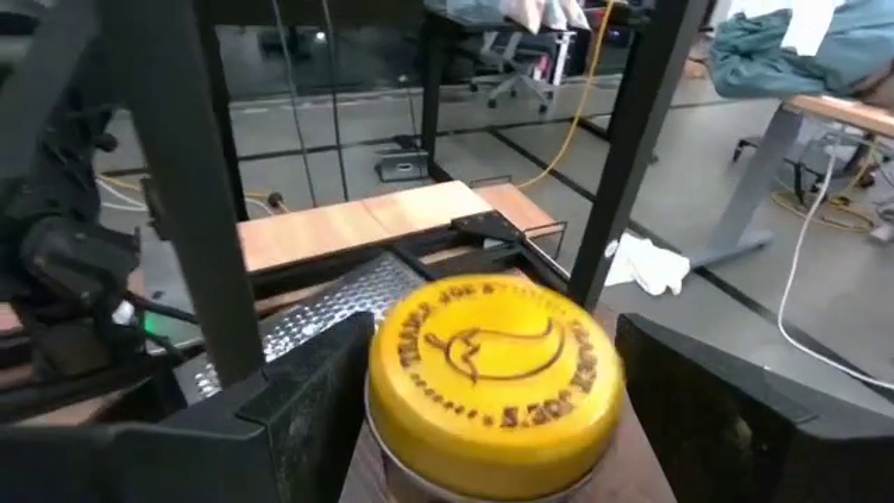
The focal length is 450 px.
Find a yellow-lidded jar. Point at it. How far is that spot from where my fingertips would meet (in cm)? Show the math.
Where the fingertips would meet: at (500, 330), depth ≈ 10.9 cm
Yellow-lidded jar: at (497, 370), depth ≈ 8.0 cm
Ahead = object depth - fingertip depth = 8.0 - 10.9 = -2.9 cm
Right of the fingertips ≈ -0.3 cm
Down from the fingertips ≈ 0.2 cm
Straight-line distance = √(ahead² + right² + down²) = √((-2.9)² + (-0.3)² + 0.2²) = 2.9 cm
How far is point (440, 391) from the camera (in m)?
0.076
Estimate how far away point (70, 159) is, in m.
0.271
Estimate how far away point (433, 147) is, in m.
2.432
